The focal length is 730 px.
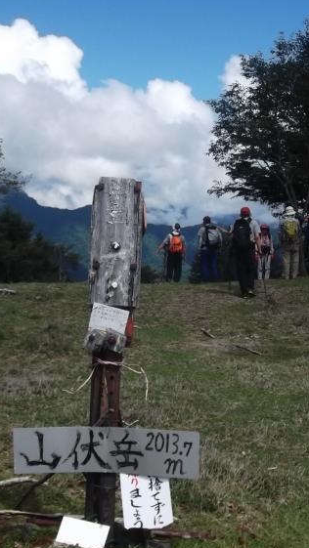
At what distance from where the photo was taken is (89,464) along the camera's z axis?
15.6 ft

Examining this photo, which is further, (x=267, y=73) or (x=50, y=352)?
(x=267, y=73)

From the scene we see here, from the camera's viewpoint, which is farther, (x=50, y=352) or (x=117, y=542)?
(x=50, y=352)

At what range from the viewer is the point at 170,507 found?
4.92m

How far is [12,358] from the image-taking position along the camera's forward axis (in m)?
12.7

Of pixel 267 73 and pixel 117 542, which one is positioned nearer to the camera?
pixel 117 542

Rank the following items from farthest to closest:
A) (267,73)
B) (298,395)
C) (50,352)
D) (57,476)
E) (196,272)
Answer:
(196,272)
(267,73)
(50,352)
(298,395)
(57,476)

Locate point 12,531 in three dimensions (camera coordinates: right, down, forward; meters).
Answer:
(-0.94, 1.70, 4.87)

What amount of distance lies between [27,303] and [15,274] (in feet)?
128

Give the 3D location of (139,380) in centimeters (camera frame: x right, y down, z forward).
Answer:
(-22, 158, 1090)

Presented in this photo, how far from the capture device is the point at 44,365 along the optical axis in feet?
39.6

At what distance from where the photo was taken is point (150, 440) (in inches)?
188

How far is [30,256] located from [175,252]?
36.8m

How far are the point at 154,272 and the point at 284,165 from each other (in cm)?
4191

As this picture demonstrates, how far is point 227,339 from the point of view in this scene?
1475cm

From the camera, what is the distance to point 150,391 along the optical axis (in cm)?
1004

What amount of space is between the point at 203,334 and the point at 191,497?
9.34 m

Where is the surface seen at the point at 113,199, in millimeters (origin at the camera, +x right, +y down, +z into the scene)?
(-279, -512, 5025)

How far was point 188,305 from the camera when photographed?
18.2 m

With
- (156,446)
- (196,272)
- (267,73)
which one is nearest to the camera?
(156,446)

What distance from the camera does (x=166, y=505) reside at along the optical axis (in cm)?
490

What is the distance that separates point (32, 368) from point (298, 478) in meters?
6.26

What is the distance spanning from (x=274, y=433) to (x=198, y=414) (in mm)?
1091
